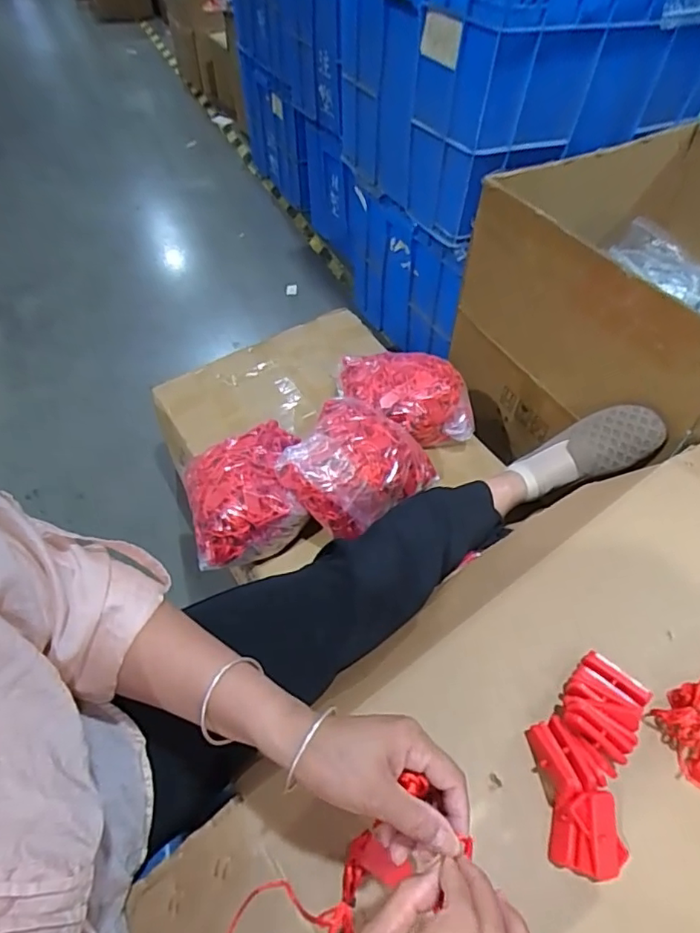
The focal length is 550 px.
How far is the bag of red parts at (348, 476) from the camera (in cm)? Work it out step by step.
Endpoints: (325, 403), (410, 497)
Physical size ~ 18.7 cm
Size in pixels = sqrt((410 - 325)**2 + (497 - 403)**2) = 127 px
Distance = focal length * physical size / size in pixels = 550 * 18.7 / 127 = 81.0 cm
